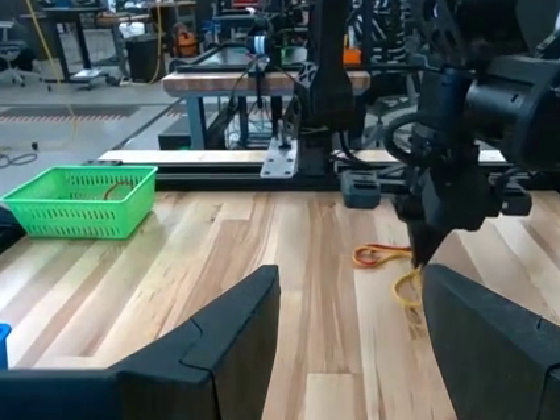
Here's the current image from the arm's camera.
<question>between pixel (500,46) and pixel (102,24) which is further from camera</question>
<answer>pixel (102,24)</answer>
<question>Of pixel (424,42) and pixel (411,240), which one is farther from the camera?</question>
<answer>pixel (411,240)</answer>
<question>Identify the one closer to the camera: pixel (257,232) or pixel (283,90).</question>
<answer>pixel (257,232)</answer>
